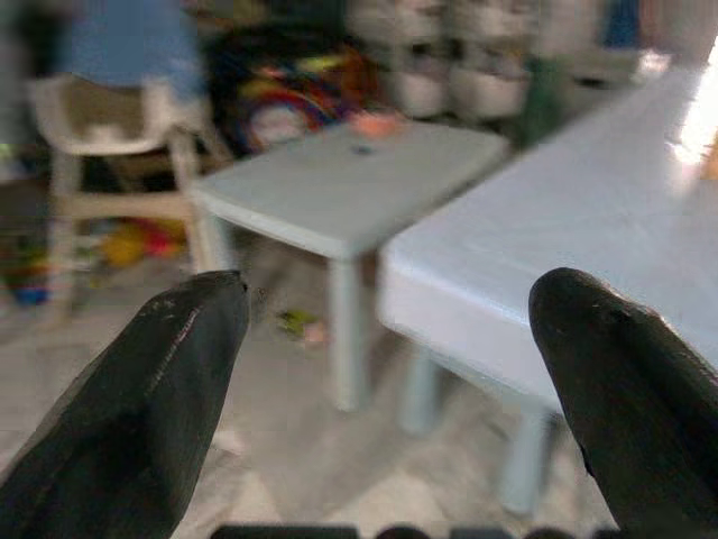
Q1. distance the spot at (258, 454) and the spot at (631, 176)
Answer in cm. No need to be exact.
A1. roughly 83 cm

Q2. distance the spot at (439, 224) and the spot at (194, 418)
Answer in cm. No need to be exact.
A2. roughly 23 cm

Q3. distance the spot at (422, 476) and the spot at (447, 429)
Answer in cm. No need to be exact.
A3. roughly 11 cm

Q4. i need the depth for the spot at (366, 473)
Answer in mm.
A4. The spot at (366, 473) sits about 871 mm away.

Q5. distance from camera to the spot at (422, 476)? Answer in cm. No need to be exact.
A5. Depth: 86 cm.

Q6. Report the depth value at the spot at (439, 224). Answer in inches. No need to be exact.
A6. Estimated at 11 in.

